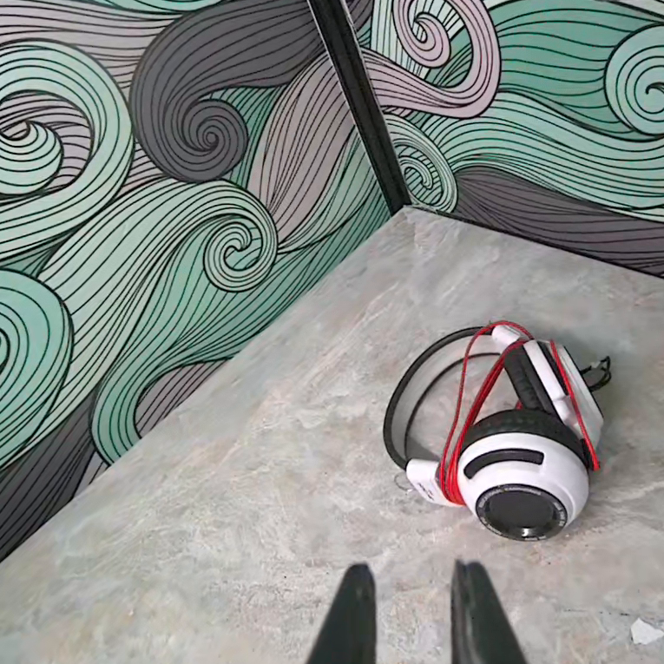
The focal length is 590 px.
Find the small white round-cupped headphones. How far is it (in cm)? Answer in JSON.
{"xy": [517, 463], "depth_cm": 41.9}
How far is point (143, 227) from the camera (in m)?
0.714
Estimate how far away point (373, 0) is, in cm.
74.9
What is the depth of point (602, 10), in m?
0.544
